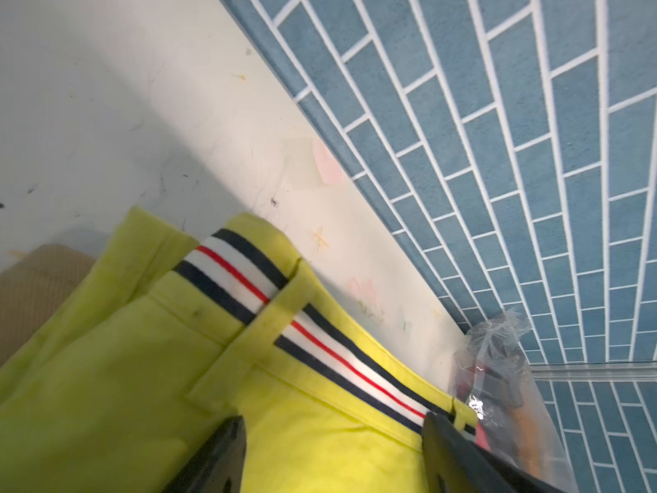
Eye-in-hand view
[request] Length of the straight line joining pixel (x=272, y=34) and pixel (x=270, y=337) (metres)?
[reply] Somewhere around 0.289 metres.
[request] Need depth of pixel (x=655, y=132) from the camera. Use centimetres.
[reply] Its depth is about 28.7 centimetres.
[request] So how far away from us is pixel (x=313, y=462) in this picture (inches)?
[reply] It's roughly 4.4 inches from the lens.
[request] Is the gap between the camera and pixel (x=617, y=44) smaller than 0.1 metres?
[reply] no
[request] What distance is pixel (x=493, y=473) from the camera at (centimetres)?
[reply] I'd estimate 6.0 centimetres.
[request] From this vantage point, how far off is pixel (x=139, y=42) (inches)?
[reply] Its depth is about 7.4 inches.
